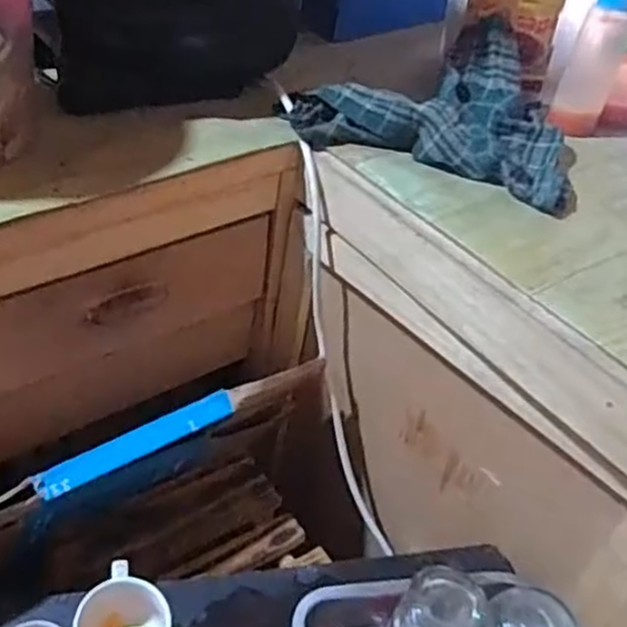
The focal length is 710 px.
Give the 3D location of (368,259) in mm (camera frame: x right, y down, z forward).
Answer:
(59, -61, 829)

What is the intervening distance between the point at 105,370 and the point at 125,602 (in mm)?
319

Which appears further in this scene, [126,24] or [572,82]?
[572,82]

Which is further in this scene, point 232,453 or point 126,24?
point 232,453

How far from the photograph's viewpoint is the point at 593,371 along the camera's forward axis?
0.64 meters

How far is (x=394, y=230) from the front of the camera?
0.77 meters

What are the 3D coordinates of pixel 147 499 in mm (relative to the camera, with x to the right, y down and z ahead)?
(-219, 244, 921)

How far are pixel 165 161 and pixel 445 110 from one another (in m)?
0.32

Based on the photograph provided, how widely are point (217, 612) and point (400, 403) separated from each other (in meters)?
0.33

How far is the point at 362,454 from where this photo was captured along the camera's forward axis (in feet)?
3.20

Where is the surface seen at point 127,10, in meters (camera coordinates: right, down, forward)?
(-0.207, -0.338, 0.765)

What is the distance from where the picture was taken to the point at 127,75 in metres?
0.82

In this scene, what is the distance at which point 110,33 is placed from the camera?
0.78m

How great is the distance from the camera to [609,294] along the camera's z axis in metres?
0.69

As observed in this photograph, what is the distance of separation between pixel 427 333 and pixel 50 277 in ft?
1.36

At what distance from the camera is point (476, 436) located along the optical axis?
2.701ft

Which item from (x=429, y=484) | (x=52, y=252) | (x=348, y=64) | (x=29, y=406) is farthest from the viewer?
(x=348, y=64)

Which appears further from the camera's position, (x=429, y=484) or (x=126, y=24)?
(x=429, y=484)

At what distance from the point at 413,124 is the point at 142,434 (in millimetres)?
461

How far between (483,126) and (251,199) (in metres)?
0.27

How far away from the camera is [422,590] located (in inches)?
25.56

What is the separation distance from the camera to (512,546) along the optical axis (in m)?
0.83

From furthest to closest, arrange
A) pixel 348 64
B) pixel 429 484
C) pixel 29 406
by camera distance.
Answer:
pixel 348 64
pixel 429 484
pixel 29 406
